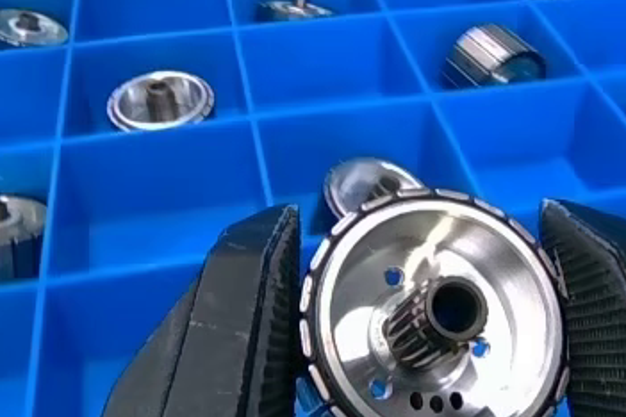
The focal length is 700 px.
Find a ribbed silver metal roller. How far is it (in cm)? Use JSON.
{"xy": [430, 323], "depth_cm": 7.6}
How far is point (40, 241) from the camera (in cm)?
18.2
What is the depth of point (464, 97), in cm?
21.3
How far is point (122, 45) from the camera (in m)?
0.227
